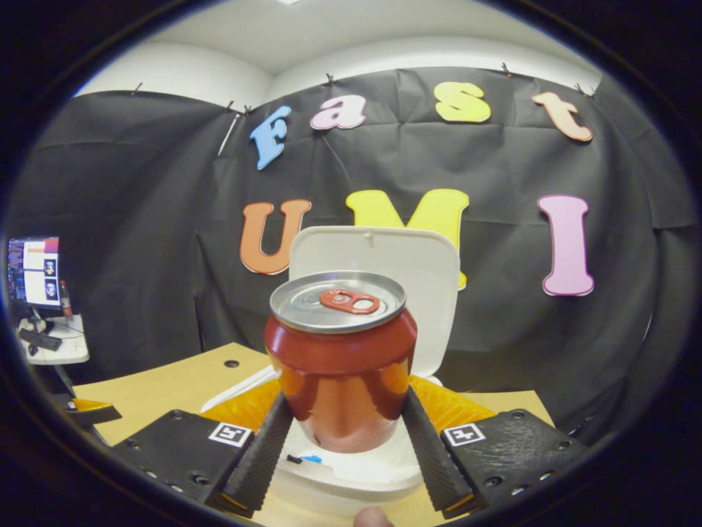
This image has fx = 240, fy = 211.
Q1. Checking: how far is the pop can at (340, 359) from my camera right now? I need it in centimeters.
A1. About 7.3 centimeters.

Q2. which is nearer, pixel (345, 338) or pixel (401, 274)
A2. Looks like pixel (345, 338).

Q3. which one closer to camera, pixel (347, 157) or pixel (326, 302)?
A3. The closer one is pixel (326, 302).

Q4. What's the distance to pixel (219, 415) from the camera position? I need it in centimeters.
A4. Close to 7.3 centimeters.

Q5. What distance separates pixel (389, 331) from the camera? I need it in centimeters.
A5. It's about 8.1 centimeters away.

